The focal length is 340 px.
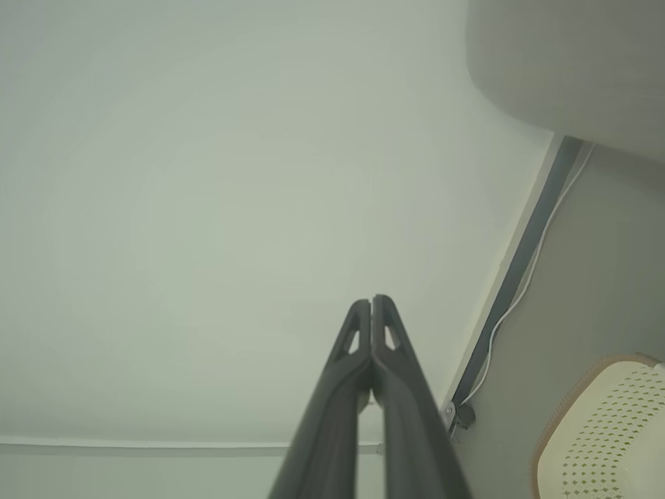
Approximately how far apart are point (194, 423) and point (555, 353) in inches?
35.78

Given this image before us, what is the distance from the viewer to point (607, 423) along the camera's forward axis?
415 mm

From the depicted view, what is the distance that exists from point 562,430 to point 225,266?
0.653m

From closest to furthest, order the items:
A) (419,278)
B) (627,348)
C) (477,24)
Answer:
1. (477,24)
2. (627,348)
3. (419,278)

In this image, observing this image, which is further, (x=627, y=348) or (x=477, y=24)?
(x=627, y=348)

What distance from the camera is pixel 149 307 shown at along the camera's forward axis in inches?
29.51

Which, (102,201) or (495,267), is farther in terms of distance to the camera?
(495,267)

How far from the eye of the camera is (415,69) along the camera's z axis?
0.582 metres

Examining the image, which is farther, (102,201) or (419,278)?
(419,278)

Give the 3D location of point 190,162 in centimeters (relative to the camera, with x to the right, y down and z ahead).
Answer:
(-24.4, -14.9, 62.8)

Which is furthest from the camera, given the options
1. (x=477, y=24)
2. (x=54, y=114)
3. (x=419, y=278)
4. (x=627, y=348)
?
(x=419, y=278)

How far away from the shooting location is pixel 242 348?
820 mm

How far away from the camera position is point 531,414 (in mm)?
673

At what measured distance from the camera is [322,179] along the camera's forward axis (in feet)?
2.148

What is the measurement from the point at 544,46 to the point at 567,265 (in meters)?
0.506

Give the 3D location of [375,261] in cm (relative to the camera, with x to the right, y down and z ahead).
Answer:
(9.3, 2.6, 74.0)

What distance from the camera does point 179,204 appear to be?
65.9 cm

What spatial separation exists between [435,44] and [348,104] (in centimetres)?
17.2

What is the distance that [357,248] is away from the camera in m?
0.723

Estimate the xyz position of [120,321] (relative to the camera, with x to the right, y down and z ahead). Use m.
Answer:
(-0.453, 0.155, 0.760)

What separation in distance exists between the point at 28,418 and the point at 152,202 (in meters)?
0.705

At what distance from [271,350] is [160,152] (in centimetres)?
48.0

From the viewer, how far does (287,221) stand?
687 mm
